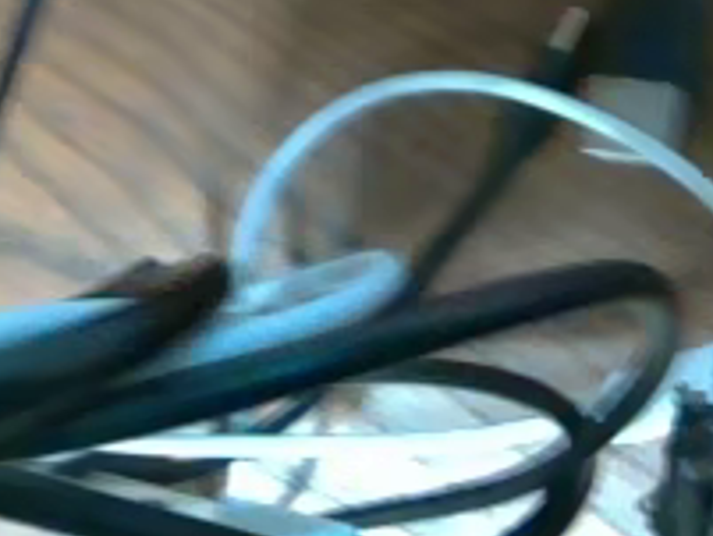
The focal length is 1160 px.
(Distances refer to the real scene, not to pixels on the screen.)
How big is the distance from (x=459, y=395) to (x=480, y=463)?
1.1 centimetres

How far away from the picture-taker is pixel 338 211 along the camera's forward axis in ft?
0.67

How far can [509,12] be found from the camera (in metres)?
0.19

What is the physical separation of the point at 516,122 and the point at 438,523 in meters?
0.07

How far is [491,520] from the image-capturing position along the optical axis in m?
0.19

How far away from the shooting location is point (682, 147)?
183 millimetres

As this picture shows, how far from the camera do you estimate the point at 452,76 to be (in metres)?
0.20

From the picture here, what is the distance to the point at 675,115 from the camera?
0.18m

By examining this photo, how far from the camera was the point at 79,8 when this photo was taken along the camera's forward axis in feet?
0.75

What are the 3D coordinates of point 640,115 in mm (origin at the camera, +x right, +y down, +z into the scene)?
(44, -24, 186)

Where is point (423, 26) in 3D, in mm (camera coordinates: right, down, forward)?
(11, -42, 200)

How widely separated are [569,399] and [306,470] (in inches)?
1.86

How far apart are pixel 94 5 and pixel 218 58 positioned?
3.2cm

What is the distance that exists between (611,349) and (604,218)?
2.0 cm

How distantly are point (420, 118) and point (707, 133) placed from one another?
0.05 meters

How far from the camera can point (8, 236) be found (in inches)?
9.15

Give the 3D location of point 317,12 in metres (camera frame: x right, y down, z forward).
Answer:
(-0.007, -0.047, 0.207)

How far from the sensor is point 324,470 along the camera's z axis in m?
0.20
